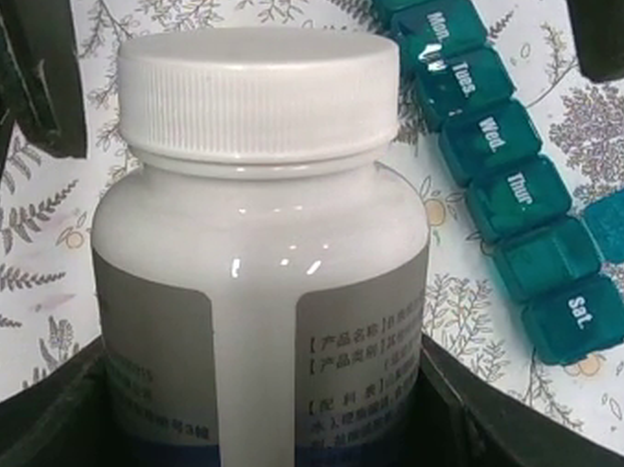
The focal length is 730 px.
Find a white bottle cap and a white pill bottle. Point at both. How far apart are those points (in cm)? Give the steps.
White bottle cap: pixel (258, 94), depth ≈ 8.5 cm
White pill bottle: pixel (262, 250), depth ≈ 9.0 cm
Difference in the image plane ≈ 1.8 cm
Depth difference = 9.0 − 8.5 = 0.5 cm
Distance = √(difference in the image plane² + depth difference²) = √(1.8² + 0.5²) = 1.9 cm
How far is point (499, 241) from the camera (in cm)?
31.3
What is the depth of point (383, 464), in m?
0.108
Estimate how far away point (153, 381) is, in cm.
9.9
